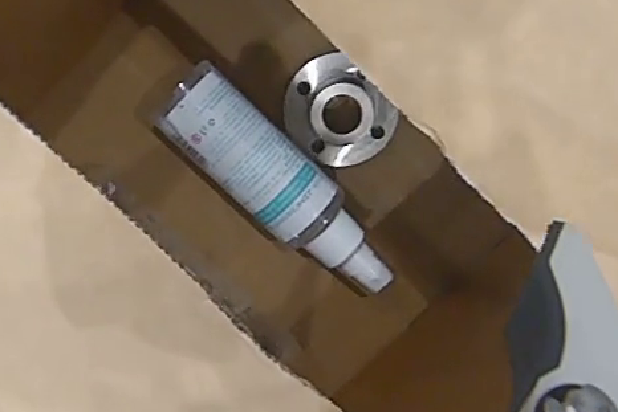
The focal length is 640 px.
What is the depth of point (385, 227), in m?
0.342
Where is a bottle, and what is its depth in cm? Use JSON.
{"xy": [208, 119], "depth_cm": 29.7}
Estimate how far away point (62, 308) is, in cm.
17.9
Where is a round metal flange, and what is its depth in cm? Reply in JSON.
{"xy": [338, 115], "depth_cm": 32.5}
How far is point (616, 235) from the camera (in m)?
0.187
